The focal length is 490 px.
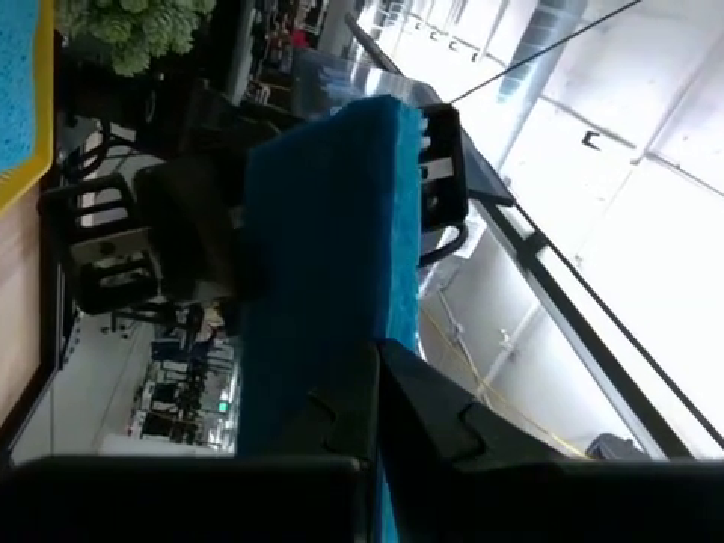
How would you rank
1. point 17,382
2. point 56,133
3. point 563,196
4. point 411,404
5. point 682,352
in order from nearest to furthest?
point 411,404
point 56,133
point 17,382
point 682,352
point 563,196

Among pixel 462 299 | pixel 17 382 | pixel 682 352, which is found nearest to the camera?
pixel 17 382

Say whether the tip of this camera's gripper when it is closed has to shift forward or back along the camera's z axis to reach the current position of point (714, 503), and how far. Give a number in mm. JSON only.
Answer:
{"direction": "back", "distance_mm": 72}

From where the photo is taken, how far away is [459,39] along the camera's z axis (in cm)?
387.8

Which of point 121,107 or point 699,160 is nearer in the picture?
point 121,107

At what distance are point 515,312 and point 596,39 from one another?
1804mm

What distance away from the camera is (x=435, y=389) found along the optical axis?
80mm

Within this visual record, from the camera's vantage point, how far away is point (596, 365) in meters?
1.749

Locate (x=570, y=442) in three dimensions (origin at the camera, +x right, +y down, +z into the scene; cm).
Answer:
(114.4, 94.3, 276.6)

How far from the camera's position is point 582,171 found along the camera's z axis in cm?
310.3

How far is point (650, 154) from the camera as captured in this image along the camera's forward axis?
105.51 inches

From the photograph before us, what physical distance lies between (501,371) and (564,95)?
190.4 cm

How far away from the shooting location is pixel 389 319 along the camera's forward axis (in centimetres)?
11.2

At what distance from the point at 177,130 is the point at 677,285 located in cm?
258.6

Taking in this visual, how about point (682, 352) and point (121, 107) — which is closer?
point (121, 107)

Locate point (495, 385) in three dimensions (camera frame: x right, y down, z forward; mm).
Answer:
(921, 792, 3473)

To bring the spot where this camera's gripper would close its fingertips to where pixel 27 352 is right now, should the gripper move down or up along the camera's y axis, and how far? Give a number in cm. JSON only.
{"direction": "down", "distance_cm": 7.7}

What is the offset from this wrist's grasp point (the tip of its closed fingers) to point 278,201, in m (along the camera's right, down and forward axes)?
(-0.026, -0.038, 0.021)

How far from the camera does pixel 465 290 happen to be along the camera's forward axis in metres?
3.995

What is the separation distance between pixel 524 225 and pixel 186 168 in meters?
2.323

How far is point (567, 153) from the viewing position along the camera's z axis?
3.248m

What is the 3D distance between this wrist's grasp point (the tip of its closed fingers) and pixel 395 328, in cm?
0.9

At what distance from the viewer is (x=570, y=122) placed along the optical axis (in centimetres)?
325.7

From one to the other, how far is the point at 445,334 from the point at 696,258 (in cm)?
200.6

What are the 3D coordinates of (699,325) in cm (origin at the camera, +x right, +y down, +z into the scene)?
(151.8, 24.3, 230.4)

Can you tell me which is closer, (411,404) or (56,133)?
(411,404)

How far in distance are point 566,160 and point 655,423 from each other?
2.135 m
